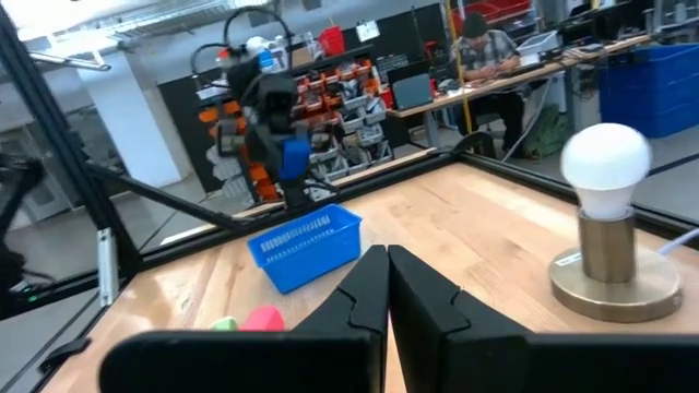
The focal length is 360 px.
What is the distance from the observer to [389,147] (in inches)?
90.54

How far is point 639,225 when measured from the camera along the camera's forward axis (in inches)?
15.00

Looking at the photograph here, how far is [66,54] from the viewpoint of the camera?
397.3 centimetres

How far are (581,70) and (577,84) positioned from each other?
10.1 centimetres

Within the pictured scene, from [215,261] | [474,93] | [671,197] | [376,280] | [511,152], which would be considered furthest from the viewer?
[511,152]

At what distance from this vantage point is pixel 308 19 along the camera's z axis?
3966 mm

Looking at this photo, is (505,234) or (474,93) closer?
(505,234)

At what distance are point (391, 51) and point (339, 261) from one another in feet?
12.096

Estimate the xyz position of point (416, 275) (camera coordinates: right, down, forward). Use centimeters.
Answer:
(1.5, 1.8, 8.1)

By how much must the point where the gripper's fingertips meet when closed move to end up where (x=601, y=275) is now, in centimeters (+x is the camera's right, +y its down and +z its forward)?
(20.7, 4.9, 19.6)

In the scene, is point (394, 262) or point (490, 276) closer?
point (394, 262)

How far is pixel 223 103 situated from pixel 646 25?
3.679 metres

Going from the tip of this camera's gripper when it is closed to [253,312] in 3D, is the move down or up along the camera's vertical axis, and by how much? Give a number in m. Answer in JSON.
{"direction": "down", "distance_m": 0.109}

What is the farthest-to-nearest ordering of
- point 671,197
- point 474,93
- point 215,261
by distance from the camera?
point 474,93 > point 671,197 > point 215,261

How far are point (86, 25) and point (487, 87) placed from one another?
4.385m

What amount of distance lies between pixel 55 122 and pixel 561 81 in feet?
9.736

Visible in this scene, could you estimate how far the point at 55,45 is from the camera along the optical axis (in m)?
3.941

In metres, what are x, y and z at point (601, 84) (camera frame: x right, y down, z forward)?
(1.857, -0.848, 2.613)

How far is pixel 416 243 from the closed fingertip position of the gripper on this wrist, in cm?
39.9

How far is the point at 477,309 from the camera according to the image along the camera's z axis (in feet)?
0.214

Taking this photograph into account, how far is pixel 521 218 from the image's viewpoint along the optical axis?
0.476 meters

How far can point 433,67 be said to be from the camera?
2485 mm

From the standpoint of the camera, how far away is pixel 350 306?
0.066 metres

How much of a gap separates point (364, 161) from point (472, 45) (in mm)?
1202

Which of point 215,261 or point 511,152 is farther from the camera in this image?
point 511,152

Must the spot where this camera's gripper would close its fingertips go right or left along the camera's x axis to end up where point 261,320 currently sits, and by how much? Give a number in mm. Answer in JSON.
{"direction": "left", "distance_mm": 108}

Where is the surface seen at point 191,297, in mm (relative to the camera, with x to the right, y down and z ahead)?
(-250, 155, 550)
